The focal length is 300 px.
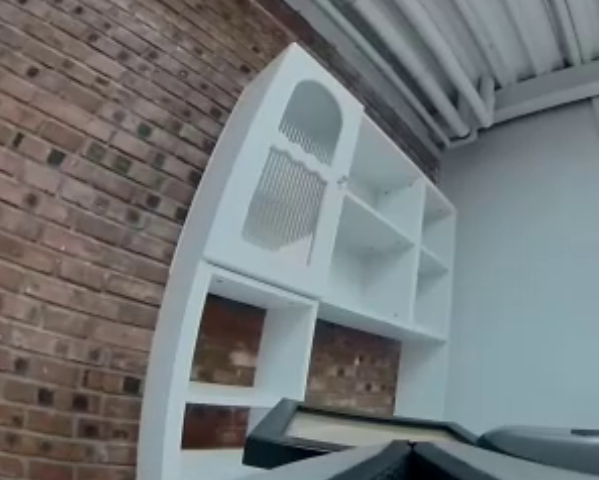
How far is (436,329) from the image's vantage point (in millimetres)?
1113

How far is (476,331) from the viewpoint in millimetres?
1214

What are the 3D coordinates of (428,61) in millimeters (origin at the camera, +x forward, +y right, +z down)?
(1539, 646, -1040)

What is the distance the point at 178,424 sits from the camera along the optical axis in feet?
1.64

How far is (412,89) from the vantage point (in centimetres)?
153.7

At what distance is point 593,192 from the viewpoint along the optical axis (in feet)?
3.33

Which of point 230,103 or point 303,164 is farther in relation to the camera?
point 230,103

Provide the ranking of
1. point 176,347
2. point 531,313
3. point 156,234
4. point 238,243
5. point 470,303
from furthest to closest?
point 470,303
point 531,313
point 156,234
point 238,243
point 176,347

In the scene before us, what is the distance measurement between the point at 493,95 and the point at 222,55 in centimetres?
148.1

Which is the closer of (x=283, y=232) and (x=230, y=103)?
(x=283, y=232)

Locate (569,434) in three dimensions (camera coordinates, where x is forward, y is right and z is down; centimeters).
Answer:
(9.3, 13.3, 10.0)

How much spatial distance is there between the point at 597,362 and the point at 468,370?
590 mm

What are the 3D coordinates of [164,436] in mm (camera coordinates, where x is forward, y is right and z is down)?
(484, -260, 325)

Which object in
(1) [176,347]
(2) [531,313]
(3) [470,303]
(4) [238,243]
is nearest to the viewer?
(1) [176,347]

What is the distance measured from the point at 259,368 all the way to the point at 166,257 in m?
0.39

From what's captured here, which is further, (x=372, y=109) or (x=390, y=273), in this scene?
(x=372, y=109)

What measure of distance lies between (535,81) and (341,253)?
1.61m

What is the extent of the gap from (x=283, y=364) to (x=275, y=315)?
0.15 m

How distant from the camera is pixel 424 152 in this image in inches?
71.69

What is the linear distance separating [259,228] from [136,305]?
1.285 ft

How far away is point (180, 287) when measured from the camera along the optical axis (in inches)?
25.65

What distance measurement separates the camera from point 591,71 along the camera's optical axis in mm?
1134

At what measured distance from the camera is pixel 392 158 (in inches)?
43.63
